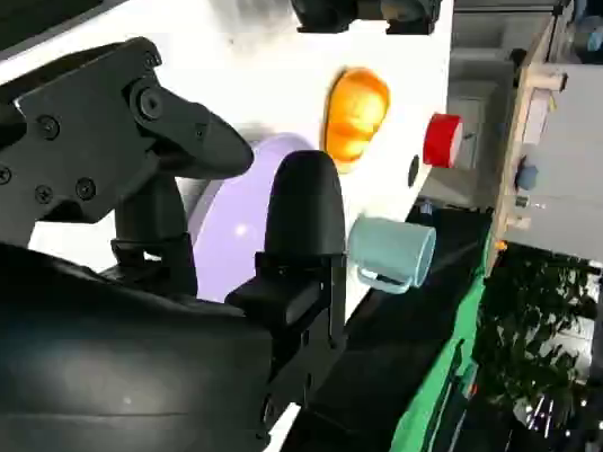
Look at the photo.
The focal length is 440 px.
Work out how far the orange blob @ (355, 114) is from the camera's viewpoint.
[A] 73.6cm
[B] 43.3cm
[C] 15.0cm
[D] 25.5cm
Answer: B
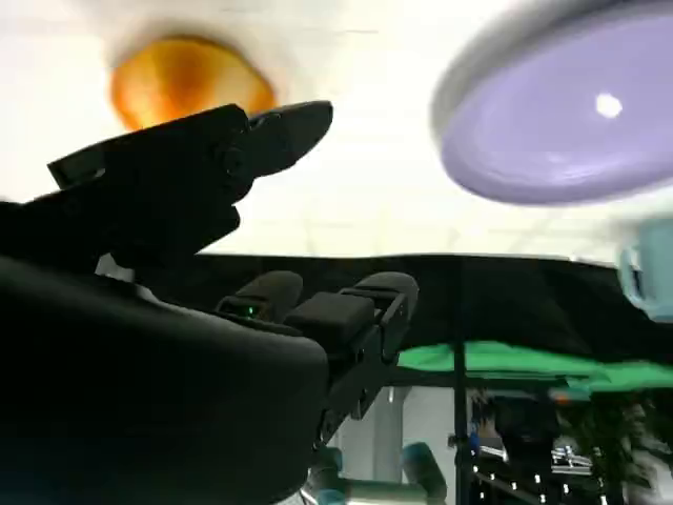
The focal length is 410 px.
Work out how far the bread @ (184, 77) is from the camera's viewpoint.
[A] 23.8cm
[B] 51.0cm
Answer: A
